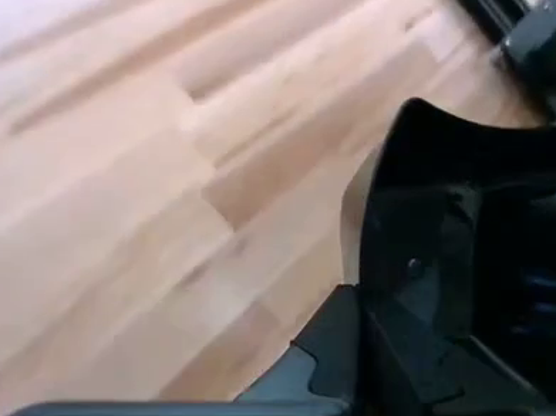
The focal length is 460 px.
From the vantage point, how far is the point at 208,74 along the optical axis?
1.199ft

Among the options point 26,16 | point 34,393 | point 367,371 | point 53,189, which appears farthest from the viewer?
point 26,16

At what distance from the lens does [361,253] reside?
0.428ft

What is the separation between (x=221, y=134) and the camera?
354 millimetres

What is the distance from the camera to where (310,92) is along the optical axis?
0.39 meters

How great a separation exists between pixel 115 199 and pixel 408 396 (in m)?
0.28

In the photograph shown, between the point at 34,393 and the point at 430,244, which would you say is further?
the point at 34,393

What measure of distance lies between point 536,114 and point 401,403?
0.52 m

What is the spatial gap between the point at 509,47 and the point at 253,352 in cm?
41.5

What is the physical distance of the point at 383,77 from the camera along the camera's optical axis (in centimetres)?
42.9

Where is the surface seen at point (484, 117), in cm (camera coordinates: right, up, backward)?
(21.3, 9.4, -46.2)

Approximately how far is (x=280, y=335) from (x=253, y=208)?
94 millimetres

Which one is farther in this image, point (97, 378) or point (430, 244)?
point (97, 378)

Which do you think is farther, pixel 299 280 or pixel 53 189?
pixel 299 280

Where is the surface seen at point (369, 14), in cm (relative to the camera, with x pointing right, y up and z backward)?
(8.9, 18.6, -44.7)

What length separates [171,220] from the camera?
1.050 ft

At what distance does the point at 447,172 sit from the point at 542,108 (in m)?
0.45

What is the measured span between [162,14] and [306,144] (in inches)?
5.76

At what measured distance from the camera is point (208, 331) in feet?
1.00

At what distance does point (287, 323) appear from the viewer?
1.066 ft

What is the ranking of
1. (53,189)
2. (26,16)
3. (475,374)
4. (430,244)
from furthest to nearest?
(26,16) → (53,189) → (430,244) → (475,374)

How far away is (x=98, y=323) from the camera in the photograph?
28.6cm

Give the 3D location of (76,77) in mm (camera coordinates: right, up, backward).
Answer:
(-135, 88, -329)
